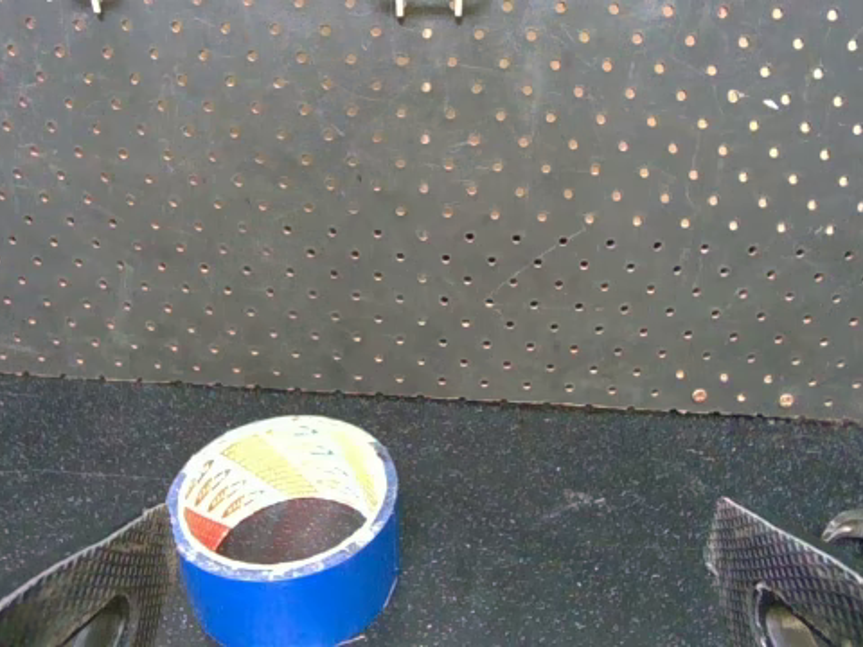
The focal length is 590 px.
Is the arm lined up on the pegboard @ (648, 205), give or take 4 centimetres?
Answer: No.
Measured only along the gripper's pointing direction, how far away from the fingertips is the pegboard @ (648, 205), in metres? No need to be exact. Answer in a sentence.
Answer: Measured along the approach axis, the fingertips are short of the pegboard @ (648, 205) by 0.23 metres.
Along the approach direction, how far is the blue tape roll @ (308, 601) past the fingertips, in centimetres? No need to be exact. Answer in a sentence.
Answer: Measured along the approach axis, the fingertips are short of the blue tape roll @ (308, 601) by 7 centimetres.
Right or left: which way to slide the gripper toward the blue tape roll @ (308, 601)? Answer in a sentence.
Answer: To reach the blue tape roll @ (308, 601), the hand has to go left.
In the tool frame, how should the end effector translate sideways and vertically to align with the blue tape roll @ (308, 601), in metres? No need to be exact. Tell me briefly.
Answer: The gripper should go 0.05 metres left and 0.11 metres down.
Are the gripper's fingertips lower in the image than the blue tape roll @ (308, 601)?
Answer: No.
